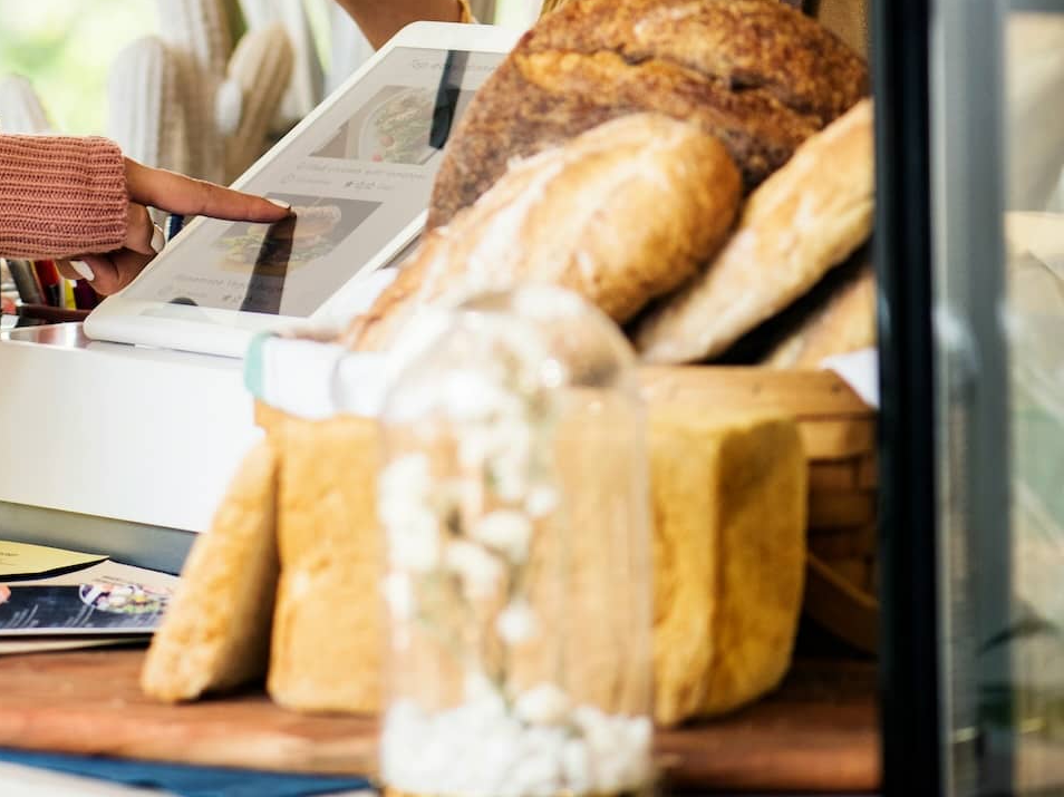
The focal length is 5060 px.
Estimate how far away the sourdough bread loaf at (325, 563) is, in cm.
218.7
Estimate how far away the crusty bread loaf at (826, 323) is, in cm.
220.0
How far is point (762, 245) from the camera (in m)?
2.186
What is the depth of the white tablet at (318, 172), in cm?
268.6
